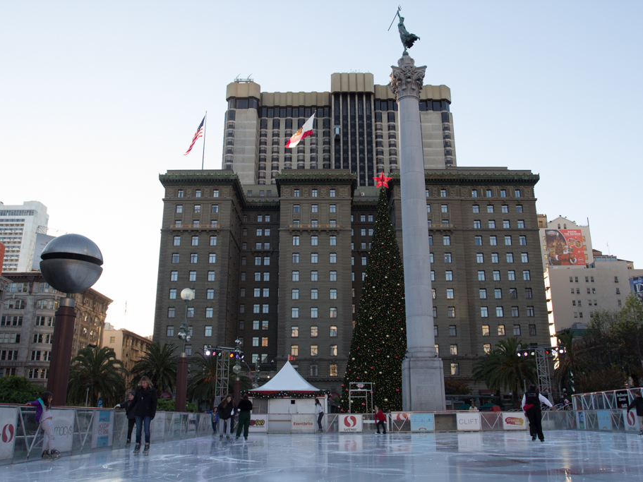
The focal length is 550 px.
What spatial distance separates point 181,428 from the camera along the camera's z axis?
77.2 feet

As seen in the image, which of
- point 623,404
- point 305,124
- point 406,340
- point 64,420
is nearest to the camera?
point 64,420

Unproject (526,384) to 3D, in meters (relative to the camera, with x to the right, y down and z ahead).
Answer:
(23.81, 16.60, 63.80)

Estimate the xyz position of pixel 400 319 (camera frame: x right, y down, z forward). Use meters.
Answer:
(5.93, 5.87, 41.36)

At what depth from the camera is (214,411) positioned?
3490cm

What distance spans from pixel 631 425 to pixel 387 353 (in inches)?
685

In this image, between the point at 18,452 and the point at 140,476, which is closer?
the point at 140,476

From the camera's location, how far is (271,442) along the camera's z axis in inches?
831

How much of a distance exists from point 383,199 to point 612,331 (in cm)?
4720

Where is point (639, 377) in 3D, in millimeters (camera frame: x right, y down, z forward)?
(40387, 17272, 69724)

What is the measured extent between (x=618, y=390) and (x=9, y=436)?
26.5 meters

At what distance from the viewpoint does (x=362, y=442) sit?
2074cm

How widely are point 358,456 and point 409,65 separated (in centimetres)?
3279

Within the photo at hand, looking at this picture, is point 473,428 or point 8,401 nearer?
point 473,428

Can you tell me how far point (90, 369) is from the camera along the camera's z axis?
189ft

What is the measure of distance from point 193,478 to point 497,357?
59.9 meters

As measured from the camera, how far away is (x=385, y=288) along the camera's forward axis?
42678 mm

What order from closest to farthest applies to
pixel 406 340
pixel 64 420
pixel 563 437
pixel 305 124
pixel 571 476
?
pixel 571 476 < pixel 64 420 < pixel 563 437 < pixel 406 340 < pixel 305 124

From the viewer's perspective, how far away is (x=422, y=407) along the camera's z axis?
3333 centimetres

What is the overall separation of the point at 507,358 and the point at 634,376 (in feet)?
130

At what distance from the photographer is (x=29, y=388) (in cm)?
4062

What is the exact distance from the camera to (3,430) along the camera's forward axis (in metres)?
11.0

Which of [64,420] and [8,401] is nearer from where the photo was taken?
[64,420]
